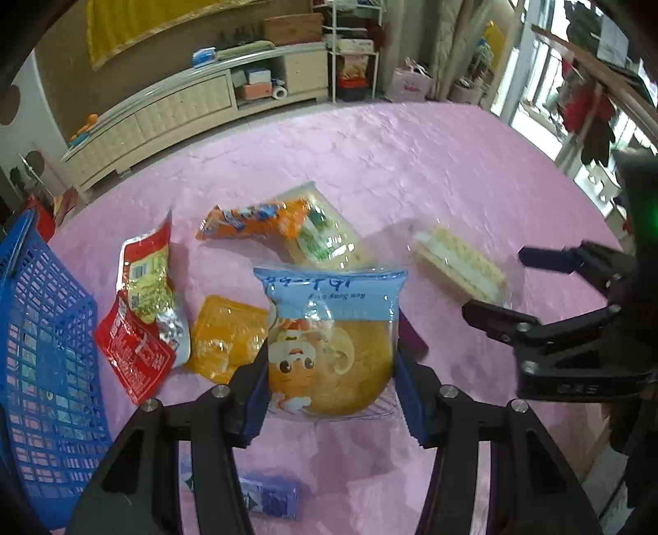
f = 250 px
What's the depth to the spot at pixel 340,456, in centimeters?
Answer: 12.0 centimeters
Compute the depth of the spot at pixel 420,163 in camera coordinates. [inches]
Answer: 10.1 inches
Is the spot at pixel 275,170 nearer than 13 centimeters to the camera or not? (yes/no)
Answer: no
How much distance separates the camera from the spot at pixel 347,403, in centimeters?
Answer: 8.7 centimeters
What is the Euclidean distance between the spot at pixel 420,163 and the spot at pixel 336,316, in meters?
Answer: 0.242 meters
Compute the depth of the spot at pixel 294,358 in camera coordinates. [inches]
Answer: 3.3 inches
